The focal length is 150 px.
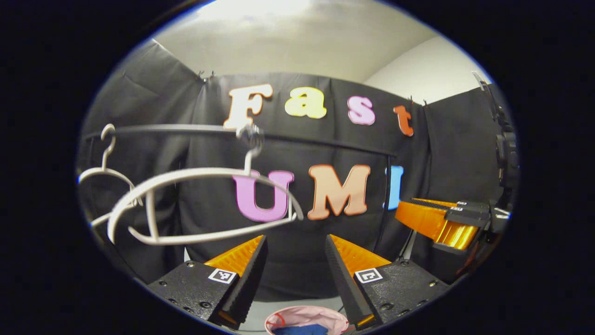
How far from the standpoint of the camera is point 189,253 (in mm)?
608

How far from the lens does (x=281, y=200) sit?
0.676m

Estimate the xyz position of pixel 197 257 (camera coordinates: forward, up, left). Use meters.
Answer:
(0.611, -0.615, 0.612)

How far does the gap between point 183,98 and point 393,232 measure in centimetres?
154.9

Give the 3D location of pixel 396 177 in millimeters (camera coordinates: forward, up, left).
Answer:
(709, -50, -563)

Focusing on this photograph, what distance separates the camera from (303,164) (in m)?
0.675

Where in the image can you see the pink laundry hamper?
[325,317]

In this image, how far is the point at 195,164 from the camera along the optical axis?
68.2 cm

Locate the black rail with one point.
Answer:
(302,137)

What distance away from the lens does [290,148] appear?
680 mm

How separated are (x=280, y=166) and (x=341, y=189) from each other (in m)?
0.304

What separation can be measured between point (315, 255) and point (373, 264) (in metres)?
0.729

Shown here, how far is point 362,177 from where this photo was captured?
68.9cm

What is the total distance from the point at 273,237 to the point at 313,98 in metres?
0.844

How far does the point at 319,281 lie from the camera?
64.4 centimetres

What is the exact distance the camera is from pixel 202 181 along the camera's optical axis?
67.4 centimetres
